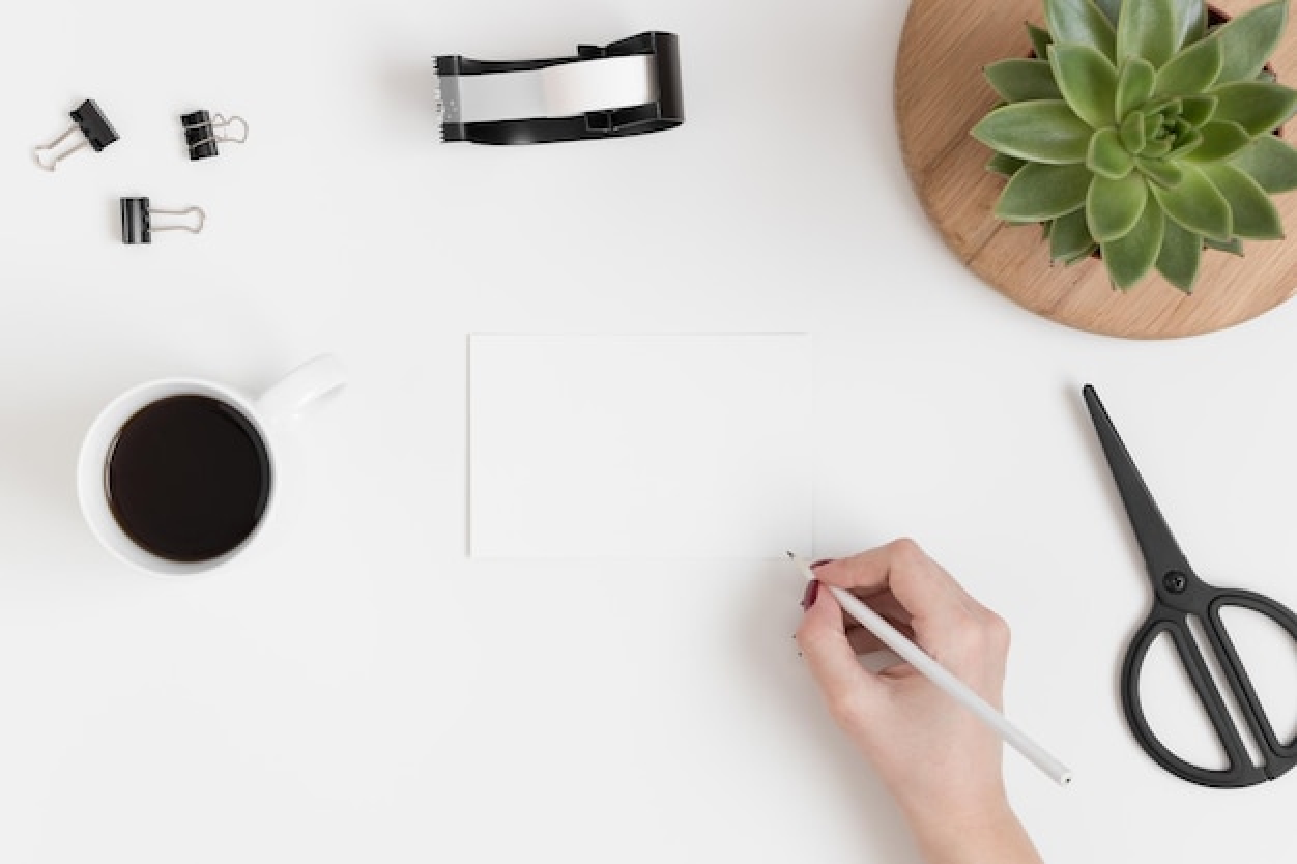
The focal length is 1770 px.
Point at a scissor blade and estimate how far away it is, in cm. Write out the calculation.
Location: (1136, 498)
Opposite edges: (1086, 386), (1169, 572)
Size in the image = √((1169 - 1086)² + (572 - 386)²) = 204 px
True size ≈ 8.9 cm
Depth = focal length · true size / size in the image = 1770 · 8.9 / 204 = 77.2 cm
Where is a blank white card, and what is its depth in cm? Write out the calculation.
Location: (639, 446)
Opposite edges: (469, 446), (809, 442)
Size in the image = √((809 - 469)² + (446 - 442)²) = 340 px
True size ≈ 15.0 cm
Depth = focal length · true size / size in the image = 1770 · 15.0 / 340 = 78.1 cm
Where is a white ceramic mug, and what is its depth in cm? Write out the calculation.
Location: (191, 479)
Opposite edges: (92, 529), (340, 363)
Size in the image = √((340 - 92)² + (529 - 363)²) = 298 px
True size ≈ 12.5 cm
Depth = focal length · true size / size in the image = 1770 · 12.5 / 298 = 74.2 cm
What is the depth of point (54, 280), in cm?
78.5
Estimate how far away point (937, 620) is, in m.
0.742
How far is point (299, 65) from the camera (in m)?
0.778
